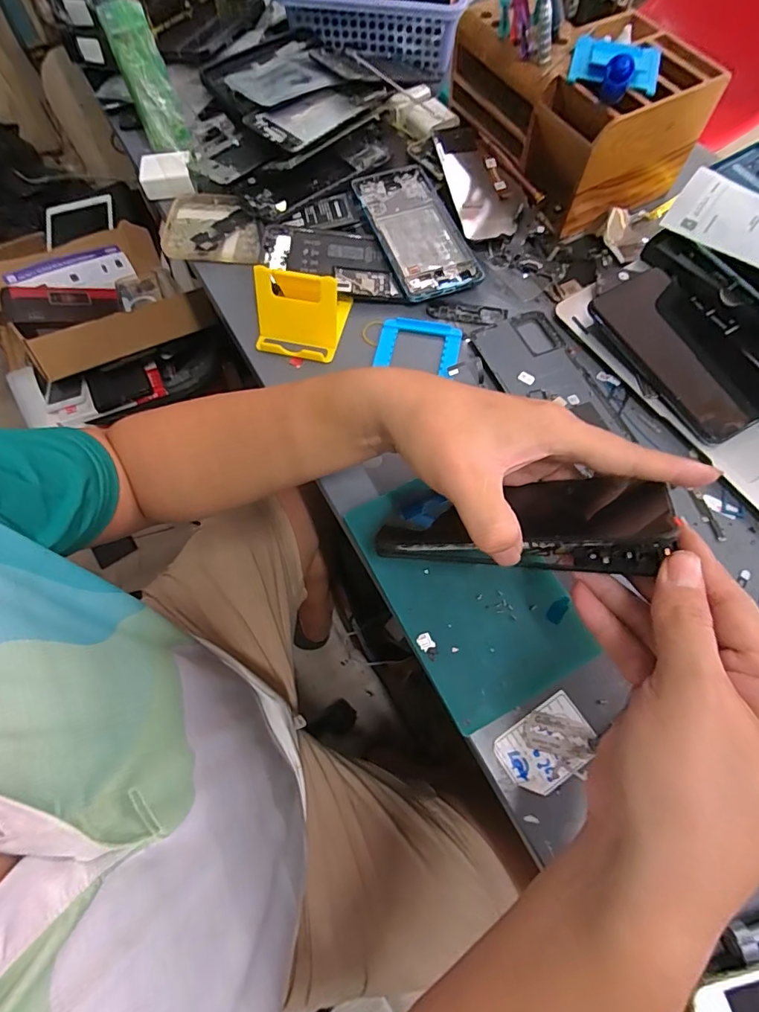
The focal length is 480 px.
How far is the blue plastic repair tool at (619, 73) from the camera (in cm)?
38.1
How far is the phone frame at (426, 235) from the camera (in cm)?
46.0
